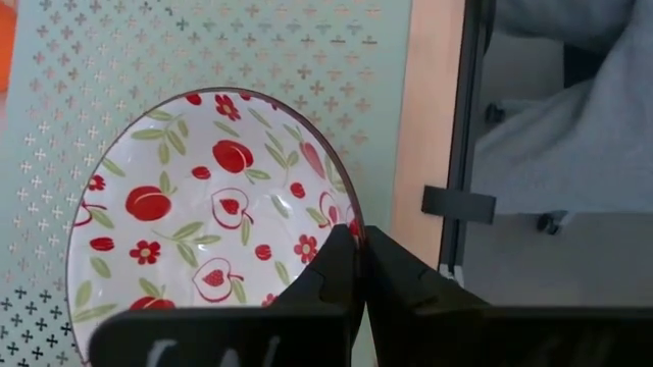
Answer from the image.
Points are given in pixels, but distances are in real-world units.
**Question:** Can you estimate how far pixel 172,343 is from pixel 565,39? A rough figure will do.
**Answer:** approximately 74 cm

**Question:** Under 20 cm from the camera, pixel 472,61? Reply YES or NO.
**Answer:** NO

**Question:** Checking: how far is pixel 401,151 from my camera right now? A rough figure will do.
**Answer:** approximately 31 cm

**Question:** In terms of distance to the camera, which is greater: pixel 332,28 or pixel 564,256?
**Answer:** pixel 564,256

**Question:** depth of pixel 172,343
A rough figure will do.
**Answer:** approximately 4 cm

